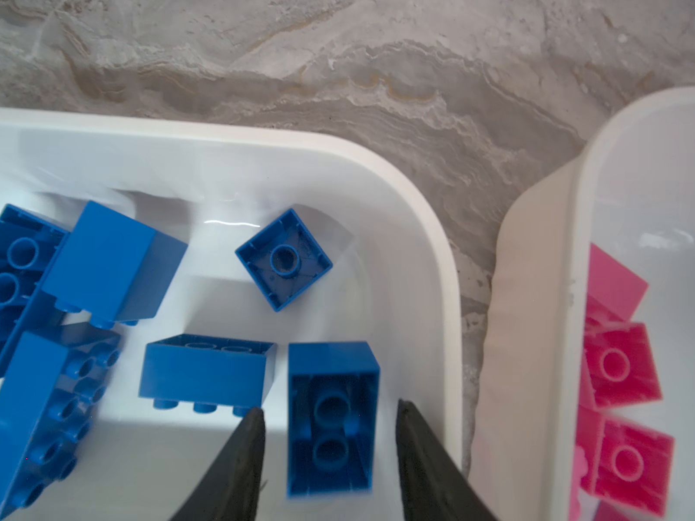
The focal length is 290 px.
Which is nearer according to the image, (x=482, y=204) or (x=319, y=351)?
(x=319, y=351)

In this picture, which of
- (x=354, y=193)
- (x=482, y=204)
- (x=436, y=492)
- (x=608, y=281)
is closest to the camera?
(x=436, y=492)

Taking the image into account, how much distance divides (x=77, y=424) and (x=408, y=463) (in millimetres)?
143

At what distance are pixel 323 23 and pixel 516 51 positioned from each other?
0.116 metres

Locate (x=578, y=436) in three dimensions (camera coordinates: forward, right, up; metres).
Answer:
(0.144, 0.105, -0.075)

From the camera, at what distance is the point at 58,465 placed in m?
0.119

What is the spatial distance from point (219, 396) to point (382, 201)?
9.4 cm

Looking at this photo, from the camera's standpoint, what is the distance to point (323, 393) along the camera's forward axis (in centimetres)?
10.7

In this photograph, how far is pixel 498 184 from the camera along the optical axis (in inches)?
6.64

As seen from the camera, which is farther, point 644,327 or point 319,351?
point 644,327

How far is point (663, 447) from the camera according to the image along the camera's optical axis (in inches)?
5.56

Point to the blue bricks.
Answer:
(109,258)

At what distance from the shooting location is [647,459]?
14.3cm

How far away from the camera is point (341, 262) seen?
0.150 m

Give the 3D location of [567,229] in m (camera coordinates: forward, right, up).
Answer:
(0.101, 0.072, 0.010)

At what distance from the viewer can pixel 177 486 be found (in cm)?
13.3

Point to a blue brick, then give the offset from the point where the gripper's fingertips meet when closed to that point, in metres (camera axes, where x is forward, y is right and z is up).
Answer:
[332,423], offset (0.013, 0.003, -0.008)

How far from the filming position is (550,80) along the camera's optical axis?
0.179 m

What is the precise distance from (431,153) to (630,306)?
0.111 meters
